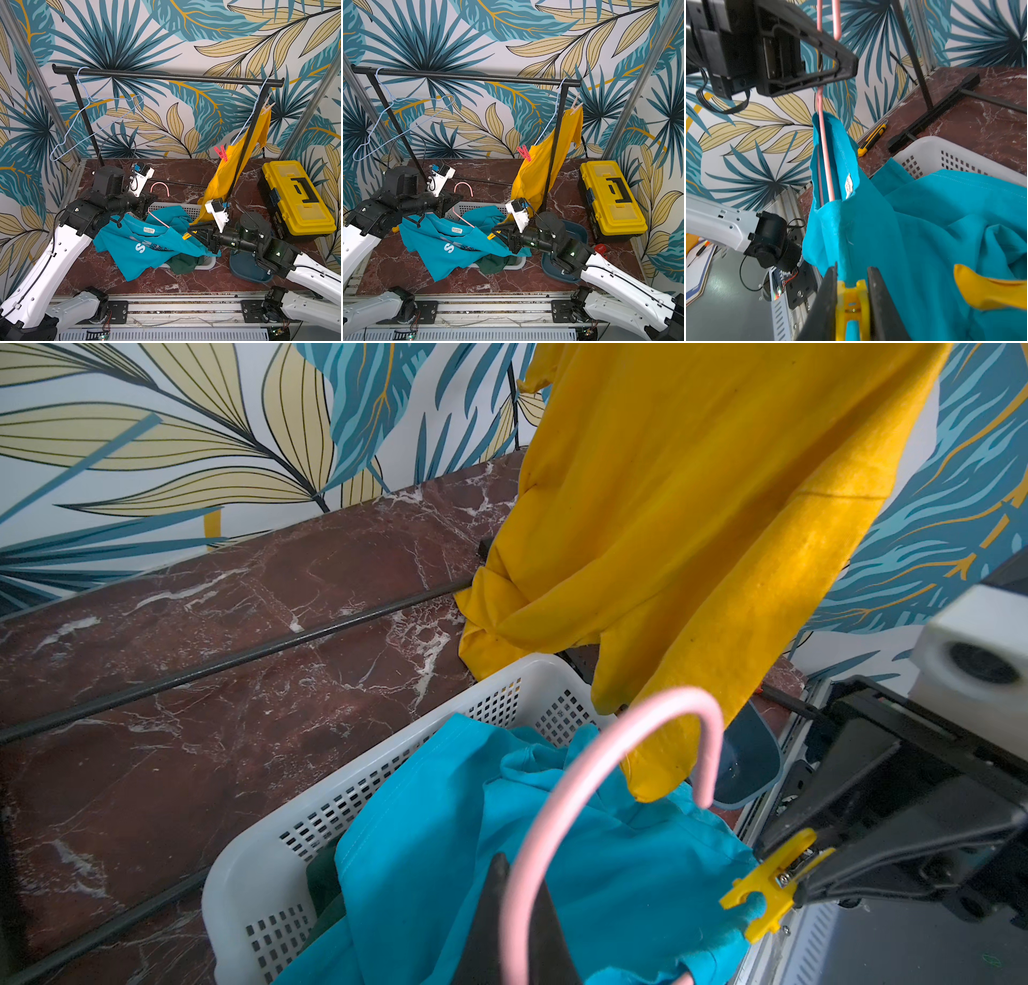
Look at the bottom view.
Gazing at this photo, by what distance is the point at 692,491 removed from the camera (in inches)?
7.85

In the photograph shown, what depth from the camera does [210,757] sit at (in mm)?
362

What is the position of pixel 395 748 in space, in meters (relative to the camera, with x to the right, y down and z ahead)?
(-0.102, 0.070, 0.310)

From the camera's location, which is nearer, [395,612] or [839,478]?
[839,478]

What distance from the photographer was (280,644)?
1.384 feet

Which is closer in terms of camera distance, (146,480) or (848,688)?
(848,688)

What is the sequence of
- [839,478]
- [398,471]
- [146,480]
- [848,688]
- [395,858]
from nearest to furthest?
1. [839,478]
2. [848,688]
3. [395,858]
4. [146,480]
5. [398,471]

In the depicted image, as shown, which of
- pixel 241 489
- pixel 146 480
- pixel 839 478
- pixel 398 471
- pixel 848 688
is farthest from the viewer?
pixel 398 471

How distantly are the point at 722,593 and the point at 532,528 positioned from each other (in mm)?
290

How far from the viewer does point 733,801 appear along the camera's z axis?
1.408 feet

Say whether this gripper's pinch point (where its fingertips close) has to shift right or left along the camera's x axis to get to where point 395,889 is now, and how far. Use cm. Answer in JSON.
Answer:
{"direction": "left", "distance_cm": 8.8}

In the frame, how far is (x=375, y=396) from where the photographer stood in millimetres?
511

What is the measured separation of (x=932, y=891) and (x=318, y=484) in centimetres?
70.3

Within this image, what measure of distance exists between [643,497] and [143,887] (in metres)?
0.500

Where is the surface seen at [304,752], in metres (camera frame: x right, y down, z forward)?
(-0.225, 0.090, 0.387)

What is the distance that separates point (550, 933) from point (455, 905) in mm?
247

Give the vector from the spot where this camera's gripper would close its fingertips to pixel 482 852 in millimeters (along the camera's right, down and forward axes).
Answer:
(-25, 92, 191)

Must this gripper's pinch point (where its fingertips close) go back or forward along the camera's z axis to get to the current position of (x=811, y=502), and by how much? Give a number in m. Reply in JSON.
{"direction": "forward", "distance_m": 0.047}

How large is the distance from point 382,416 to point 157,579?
14.05 inches

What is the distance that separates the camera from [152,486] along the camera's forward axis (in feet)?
1.330

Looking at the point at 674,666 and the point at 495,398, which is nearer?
the point at 674,666

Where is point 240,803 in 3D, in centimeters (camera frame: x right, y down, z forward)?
(-26.6, 12.9, 35.0)

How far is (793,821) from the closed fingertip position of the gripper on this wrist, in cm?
15.0

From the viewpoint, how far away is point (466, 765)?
1.099 feet

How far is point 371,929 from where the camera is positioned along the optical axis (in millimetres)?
251

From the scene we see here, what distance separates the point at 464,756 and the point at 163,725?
312mm

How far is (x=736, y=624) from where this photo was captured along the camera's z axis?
7.06 inches
